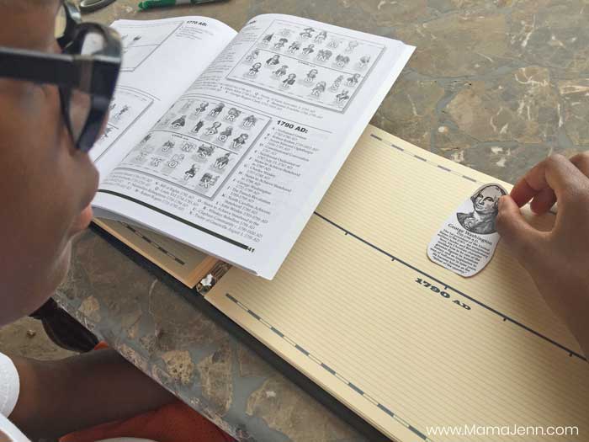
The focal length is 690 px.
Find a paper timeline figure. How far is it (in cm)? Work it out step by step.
Position in the image: (469, 233)
Opposite edges: (448, 268), (497, 184)
Size in pixels = √((497 − 448)² + (268 − 184)²) = 97 px
Actual size ≈ 6.0 cm
Distance from the camera = focal length × actual size ÷ size in pixels = 690 × 6.0 ÷ 97 = 42.7 cm
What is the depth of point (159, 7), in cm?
60.0
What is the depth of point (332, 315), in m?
0.398
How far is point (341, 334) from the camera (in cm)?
39.2
